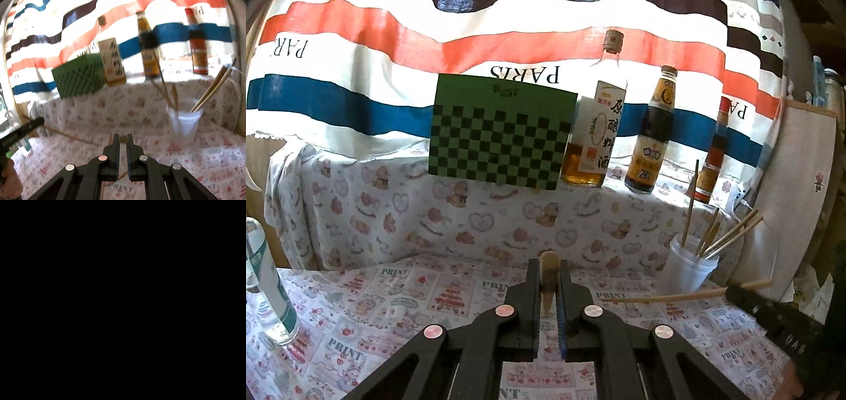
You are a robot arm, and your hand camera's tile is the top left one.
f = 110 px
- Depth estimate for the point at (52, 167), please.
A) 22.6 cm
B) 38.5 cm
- A) 22.6 cm
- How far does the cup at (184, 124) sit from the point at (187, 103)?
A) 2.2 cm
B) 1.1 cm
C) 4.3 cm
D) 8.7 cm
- D) 8.7 cm
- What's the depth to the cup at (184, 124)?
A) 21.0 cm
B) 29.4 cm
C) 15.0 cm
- A) 21.0 cm
